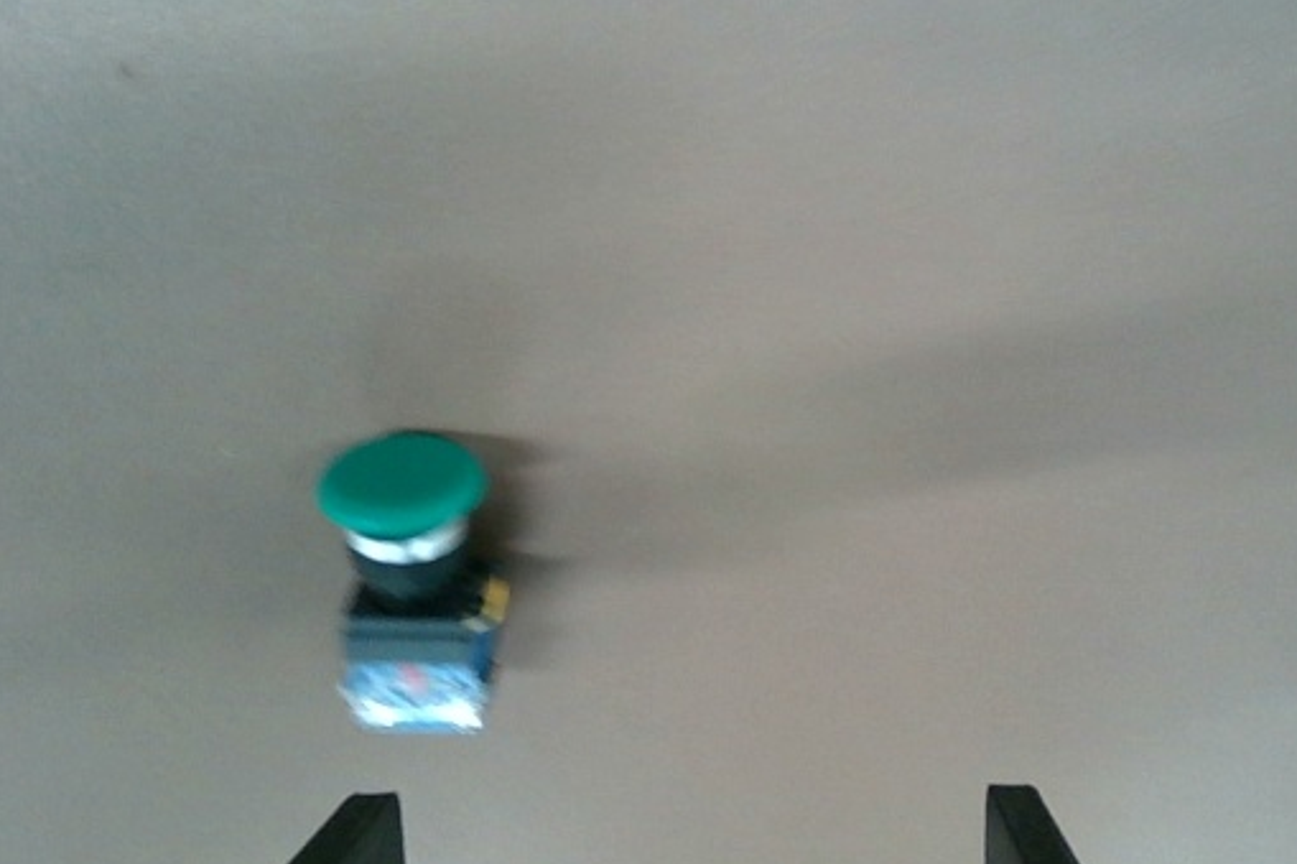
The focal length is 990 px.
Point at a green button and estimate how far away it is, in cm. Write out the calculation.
Pixel: (401, 485)
Edge pixels: (324, 511), (474, 461)
Apparent size = √((474 - 324)² + (511 - 461)²) = 158 px
Physical size ≈ 3.7 cm
Depth = focal length · physical size / apparent size = 990 · 3.7 / 158 = 23.2 cm
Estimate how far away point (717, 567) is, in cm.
28.3
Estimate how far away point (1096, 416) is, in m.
0.267
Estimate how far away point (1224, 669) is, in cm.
31.2
